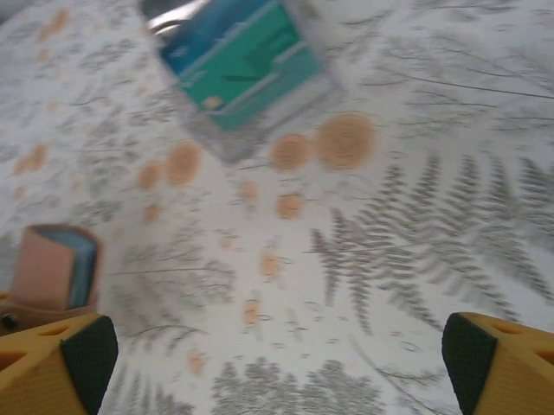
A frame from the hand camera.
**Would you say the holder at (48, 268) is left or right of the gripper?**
Left.

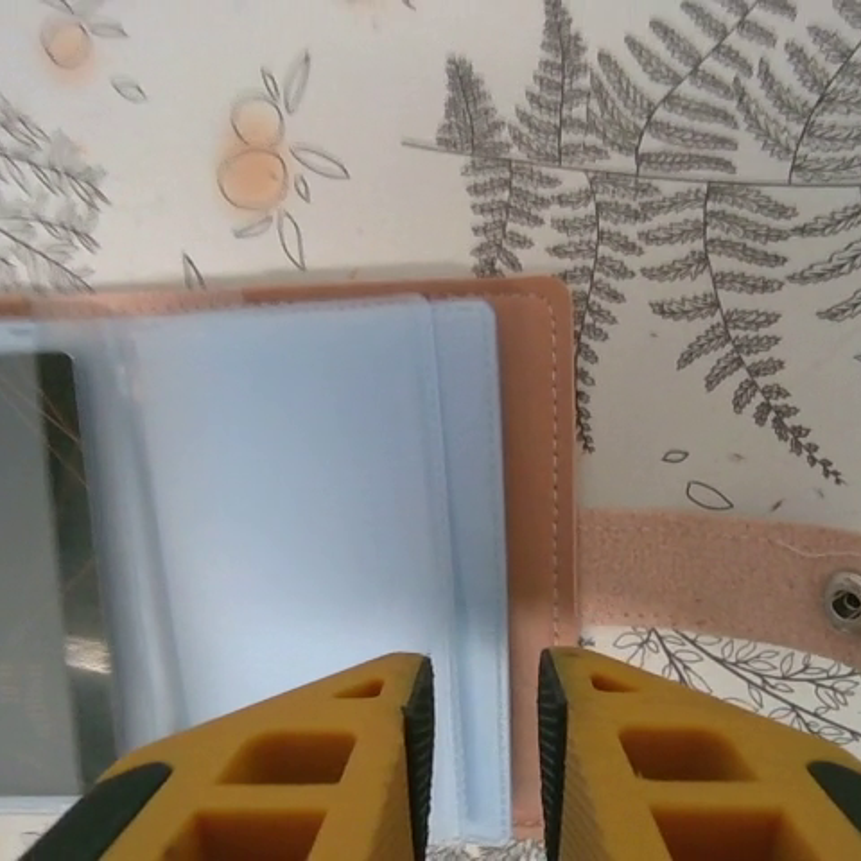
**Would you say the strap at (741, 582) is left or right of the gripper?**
Right.

